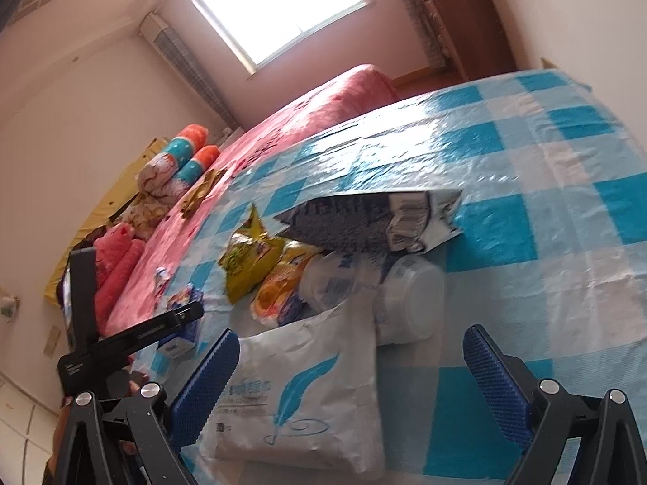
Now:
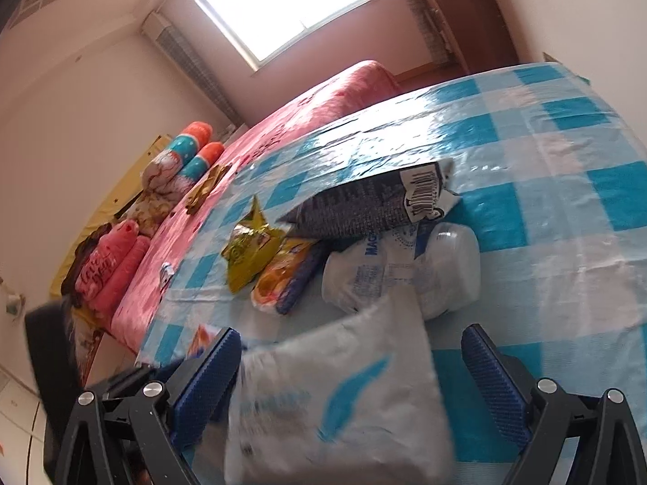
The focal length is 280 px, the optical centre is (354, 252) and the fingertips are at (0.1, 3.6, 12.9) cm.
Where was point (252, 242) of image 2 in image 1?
[251, 251]
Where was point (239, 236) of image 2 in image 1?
[237, 245]
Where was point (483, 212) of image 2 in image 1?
[491, 224]
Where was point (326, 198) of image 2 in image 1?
[318, 207]
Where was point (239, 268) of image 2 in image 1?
[237, 278]
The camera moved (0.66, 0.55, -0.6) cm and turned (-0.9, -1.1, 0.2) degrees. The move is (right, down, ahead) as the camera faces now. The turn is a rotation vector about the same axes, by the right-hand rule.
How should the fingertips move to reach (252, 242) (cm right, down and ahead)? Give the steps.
Match in image 1: (251, 251)
Lens distortion: small
Corrected for the turn = (251, 251) rotated by (0.9, 1.1, -0.2) degrees = (257, 247)
Disparity in x = 257 − 252 = 5 px, too small to triangulate
Depth ≈ 24.8 cm
Right of the camera ≈ -9.5 cm
Down from the camera ≈ -0.9 cm
From the fingertips = (right, down, depth) − fingertips = (-9.5, -0.9, 24.8) − (0.1, 3.6, 12.9) = (-9.6, -4.5, 11.9) cm
Would the fingertips close on that exact spot? no
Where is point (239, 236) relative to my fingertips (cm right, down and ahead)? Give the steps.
Match in image 1: (237, 245)
Lens distortion: small
Corrected for the turn = (237, 245) rotated by (0.9, 1.1, -0.2) degrees = (243, 241)
Disparity in y = 241 − 236 = 5 px, too small to triangulate
Depth ≈ 25.3 cm
Right of the camera ≈ -11.1 cm
Down from the camera ≈ -1.5 cm
From the fingertips = (right, down, depth) − fingertips = (-11.1, -1.5, 25.3) − (0.1, 3.6, 12.9) = (-11.2, -5.1, 12.4) cm
Would the fingertips close on that exact spot? no
